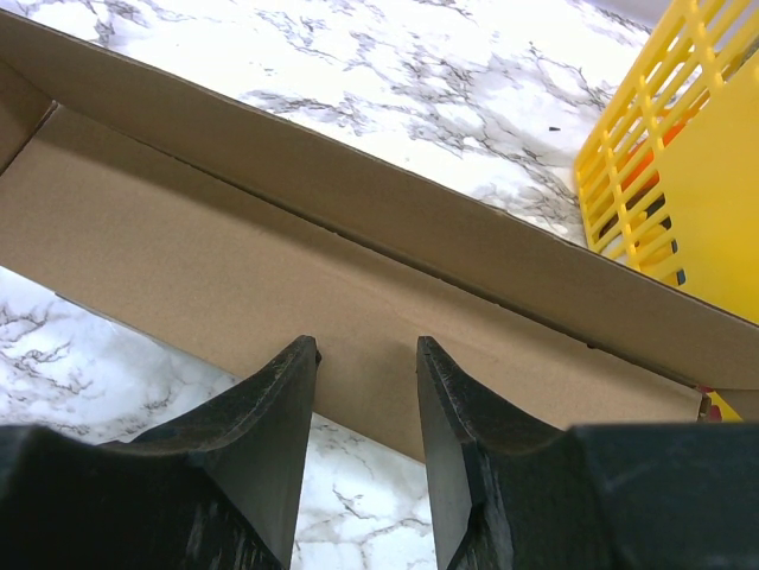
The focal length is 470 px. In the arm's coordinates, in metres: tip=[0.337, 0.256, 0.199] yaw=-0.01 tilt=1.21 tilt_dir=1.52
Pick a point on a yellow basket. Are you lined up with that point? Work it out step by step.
Yellow basket: pixel (668, 163)
Where the gripper would land if it went straight down: (362, 353)
Gap right in the image ≈ 0.178 m
Gap up in the image ≈ 0.122 m
Image right, in the arm's axes = (cos(yaw), sin(yaw)) = (cos(-0.01), sin(-0.01)) = (1.000, -0.010)
Image up, in the arm's axes = (-sin(yaw), cos(yaw)) = (0.010, 1.000)
Move = gap right · image right + gap up · image up = 0.178 · (1.000, -0.010) + 0.122 · (0.010, 1.000) = (0.179, 0.120) m
Target = tip + move = (0.337, 0.256) + (0.179, 0.120) = (0.516, 0.376) m
Length of the move = √(0.179² + 0.120²) = 0.216 m
Lined up (within 0.02 m)? 0.216 ≥ 0.02, so no
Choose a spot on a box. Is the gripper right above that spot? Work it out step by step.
Box: pixel (187, 214)
Where the gripper would land if it went straight down: (362, 353)
Gap right in the image ≈ -0.060 m
Gap up in the image ≈ 0.046 m
Image right, in the arm's axes = (cos(yaw), sin(yaw)) = (cos(-0.01), sin(-0.01)) = (1.000, -0.010)
Image up, in the arm's axes = (-sin(yaw), cos(yaw)) = (0.010, 1.000)
Move = gap right · image right + gap up · image up = -0.060 · (1.000, -0.010) + 0.046 · (0.010, 1.000) = (-0.060, 0.047) m
Target = tip + move = (0.337, 0.256) + (-0.060, 0.047) = (0.277, 0.303) m
Length of the move = √((-0.060)² + 0.047²) = 0.076 m
Lined up (within 0.02 m)? 0.076 ≥ 0.02, so no
